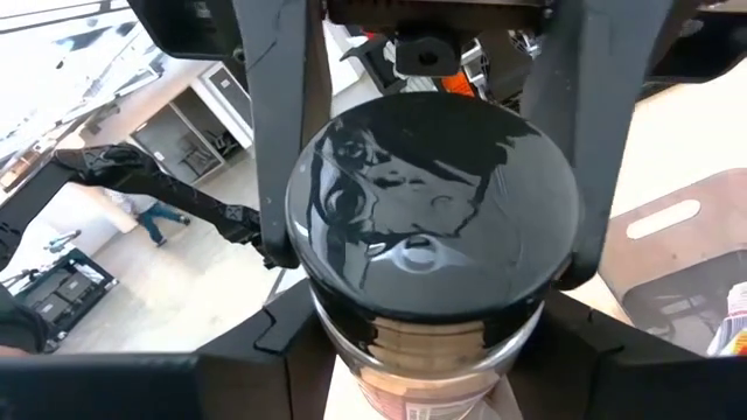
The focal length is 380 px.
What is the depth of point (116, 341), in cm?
381.8
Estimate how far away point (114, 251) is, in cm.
518.8
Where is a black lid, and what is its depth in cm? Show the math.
Pixel: (432, 204)
Edge pixels: (286, 198), (575, 226)
Apparent size = sqrt((575 - 286)**2 + (226 - 198)**2) = 290 px
Real size ~ 4.3 cm
Distance = focal length * real size / apparent size = 380 * 4.3 / 290 = 5.6 cm
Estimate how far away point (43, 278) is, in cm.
439.2
